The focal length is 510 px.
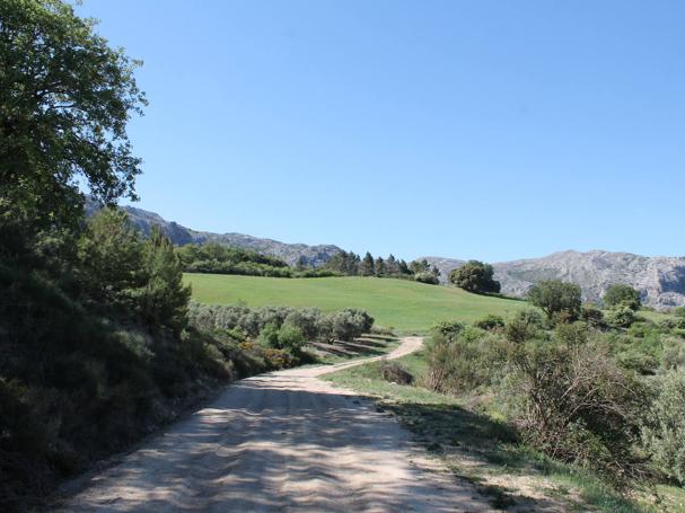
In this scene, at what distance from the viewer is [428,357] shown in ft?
123

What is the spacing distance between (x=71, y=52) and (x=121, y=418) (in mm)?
9355

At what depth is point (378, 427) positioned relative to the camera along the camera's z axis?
1246cm

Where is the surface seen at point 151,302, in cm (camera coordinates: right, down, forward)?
(-919, 223, 2467)

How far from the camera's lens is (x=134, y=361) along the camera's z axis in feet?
49.3

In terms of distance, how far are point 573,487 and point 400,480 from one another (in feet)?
9.21

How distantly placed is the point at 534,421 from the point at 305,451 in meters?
7.57

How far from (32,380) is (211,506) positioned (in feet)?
17.5

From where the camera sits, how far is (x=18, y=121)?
1277 centimetres

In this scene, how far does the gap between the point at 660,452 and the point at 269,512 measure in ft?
70.8

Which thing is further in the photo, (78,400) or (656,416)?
(656,416)

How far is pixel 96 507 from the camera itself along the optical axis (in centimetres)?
650

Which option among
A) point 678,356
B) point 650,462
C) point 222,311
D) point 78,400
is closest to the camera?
point 78,400

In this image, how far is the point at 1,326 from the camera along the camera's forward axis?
11053mm

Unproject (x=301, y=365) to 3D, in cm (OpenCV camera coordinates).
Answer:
(-362, 979, 4553)

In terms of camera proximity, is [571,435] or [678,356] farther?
[678,356]

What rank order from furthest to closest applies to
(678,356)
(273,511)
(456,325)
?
(456,325), (678,356), (273,511)

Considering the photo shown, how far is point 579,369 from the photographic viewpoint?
13.9 meters

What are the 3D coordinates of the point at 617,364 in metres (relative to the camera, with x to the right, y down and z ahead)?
(7.85, 3.09, 14.39)

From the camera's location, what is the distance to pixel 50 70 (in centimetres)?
1298

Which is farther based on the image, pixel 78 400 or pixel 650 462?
pixel 650 462

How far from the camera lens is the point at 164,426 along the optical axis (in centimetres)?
1289

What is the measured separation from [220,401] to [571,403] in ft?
37.2
